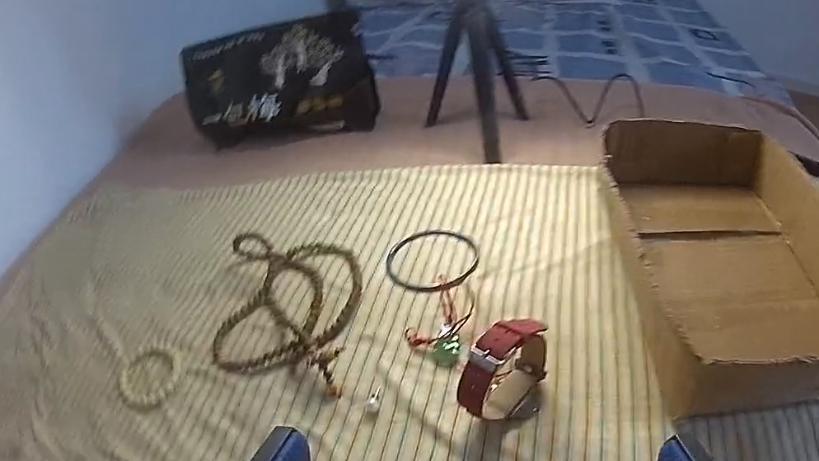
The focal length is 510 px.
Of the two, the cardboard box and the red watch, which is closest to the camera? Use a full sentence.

Out of the cardboard box and the red watch, closest to the camera is the red watch.

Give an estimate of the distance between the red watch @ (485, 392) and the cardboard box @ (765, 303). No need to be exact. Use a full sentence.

A straight line from the red watch @ (485, 392) to the cardboard box @ (765, 303) would be 22cm long.

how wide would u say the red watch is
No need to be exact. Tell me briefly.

Width-wise, the red watch comes in at 6cm.

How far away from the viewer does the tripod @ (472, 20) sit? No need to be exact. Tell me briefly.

The range from the camera to the tripod @ (472, 20) is 44cm.

